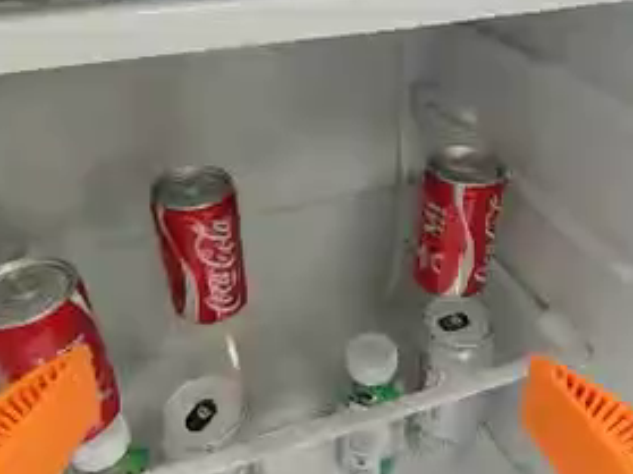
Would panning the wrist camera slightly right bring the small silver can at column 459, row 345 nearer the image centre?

Yes.

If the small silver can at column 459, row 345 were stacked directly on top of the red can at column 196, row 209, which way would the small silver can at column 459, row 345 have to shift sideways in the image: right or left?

Left.

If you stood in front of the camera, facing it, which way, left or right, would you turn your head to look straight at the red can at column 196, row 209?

Right.

